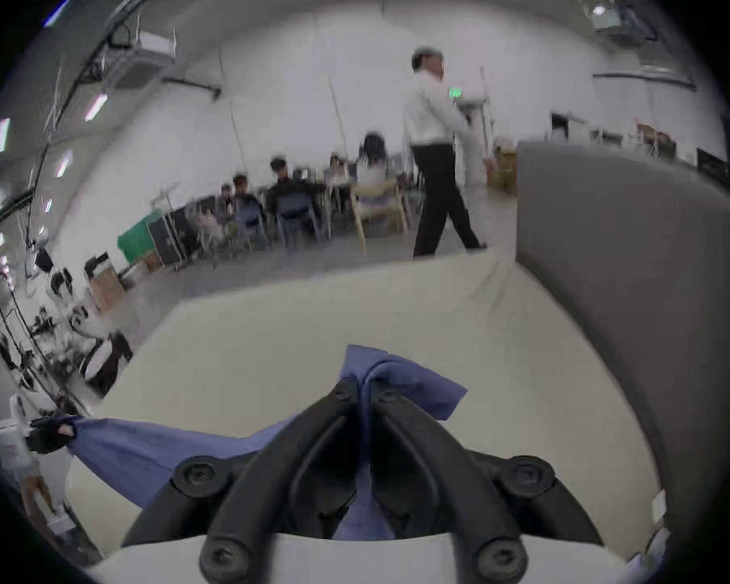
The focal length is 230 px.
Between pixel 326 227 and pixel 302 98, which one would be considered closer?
pixel 326 227

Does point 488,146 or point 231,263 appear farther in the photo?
point 488,146

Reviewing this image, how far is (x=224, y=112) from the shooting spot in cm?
391.5

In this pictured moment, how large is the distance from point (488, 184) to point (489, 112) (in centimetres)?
193.0

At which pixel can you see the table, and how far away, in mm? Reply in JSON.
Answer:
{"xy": [267, 345], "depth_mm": 759}

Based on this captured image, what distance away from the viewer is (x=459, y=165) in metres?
4.975

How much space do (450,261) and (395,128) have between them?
16.212 ft

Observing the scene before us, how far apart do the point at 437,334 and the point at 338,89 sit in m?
5.724

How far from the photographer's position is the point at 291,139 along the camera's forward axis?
14.716 feet

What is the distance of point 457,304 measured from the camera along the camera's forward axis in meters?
0.740

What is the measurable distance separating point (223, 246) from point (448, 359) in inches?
170.06

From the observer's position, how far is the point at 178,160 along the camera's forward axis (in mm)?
4442

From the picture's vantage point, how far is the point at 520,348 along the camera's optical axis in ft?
1.726

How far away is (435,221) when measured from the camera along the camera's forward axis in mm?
1568

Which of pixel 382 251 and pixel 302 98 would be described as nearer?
pixel 382 251

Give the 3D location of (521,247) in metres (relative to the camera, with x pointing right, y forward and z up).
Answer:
(0.689, 0.851, 0.190)

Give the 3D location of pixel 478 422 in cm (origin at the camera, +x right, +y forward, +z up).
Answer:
(24.3, 40.3, -28.0)

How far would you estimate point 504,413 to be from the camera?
15.76 inches

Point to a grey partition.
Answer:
(626, 271)
